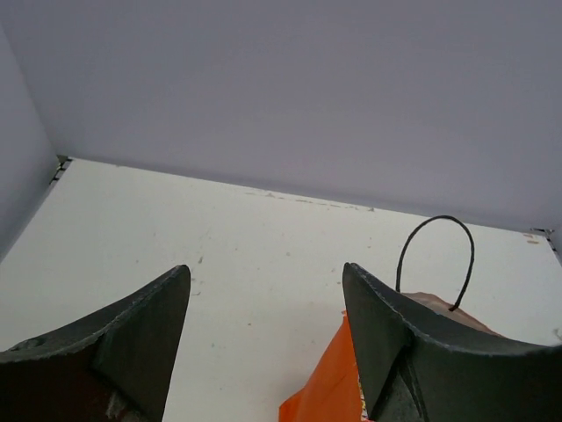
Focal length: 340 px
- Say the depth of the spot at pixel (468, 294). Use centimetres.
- 67.1 centimetres
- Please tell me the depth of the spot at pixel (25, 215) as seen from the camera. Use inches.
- 25.3 inches
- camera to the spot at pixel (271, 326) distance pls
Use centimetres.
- 55.8 centimetres
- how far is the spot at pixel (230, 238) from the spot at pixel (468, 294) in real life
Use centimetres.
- 48.0 centimetres
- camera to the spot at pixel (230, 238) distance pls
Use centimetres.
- 65.5 centimetres
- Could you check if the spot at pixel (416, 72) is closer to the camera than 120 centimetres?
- yes
